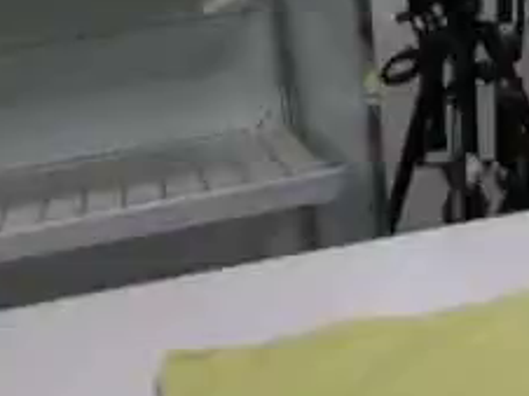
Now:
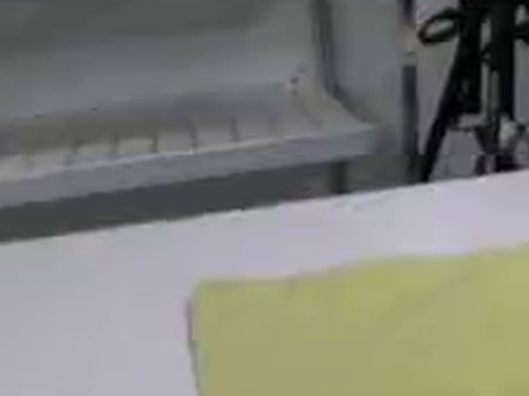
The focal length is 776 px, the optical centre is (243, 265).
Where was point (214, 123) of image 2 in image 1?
[182, 172]
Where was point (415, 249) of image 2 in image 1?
[386, 307]
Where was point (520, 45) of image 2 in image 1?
[481, 83]
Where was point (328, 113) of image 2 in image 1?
[296, 157]
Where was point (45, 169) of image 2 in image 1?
[14, 228]
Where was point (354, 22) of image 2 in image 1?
[317, 68]
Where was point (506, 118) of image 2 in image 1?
[471, 154]
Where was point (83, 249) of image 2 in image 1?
[51, 320]
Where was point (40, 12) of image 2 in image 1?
[5, 69]
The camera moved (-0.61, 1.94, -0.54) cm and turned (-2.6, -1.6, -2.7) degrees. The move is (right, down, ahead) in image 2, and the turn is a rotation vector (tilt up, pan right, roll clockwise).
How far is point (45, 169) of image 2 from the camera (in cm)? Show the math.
Same point in image 1: (14, 228)
Lens distortion: small
With the camera's turn undone = (14, 228) rotated by (2.6, 1.6, 2.7) degrees = (39, 183)
Disparity in y = 183 - 169 = 14 px
Pixels from centre = 183 - 265 = -82 px
Depth = (focal length * move down - pixels from centre * move ahead) / disparity = (776 * 1.94 - (-82) * (-0.54)) / 14 = (1505.44 - 44.28) / 14 = 1461.16 / 14 = 104.4 cm
